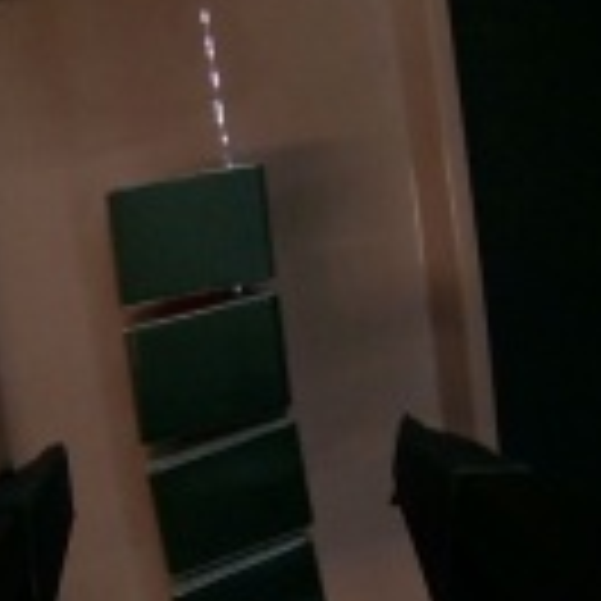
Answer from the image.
Between the pink tray seen at 161,38 and pixel 521,407, the greater distance from the camera belongs to pixel 521,407.
The actual distance between pixel 284,585 and pixel 521,325 is close to 11 cm.
In the comparison between pixel 188,248 and pixel 562,157, the closer to the camera is pixel 188,248.
The sushi roll seen at 216,421 lies at a distance from the pink tray seen at 161,38 of about 9 cm.
Between pixel 521,325 and pixel 184,494, the object deeper in the scene is pixel 521,325.
Between the sushi roll seen at 216,421 and pixel 589,407, the one that comes first in depth is the sushi roll seen at 216,421.
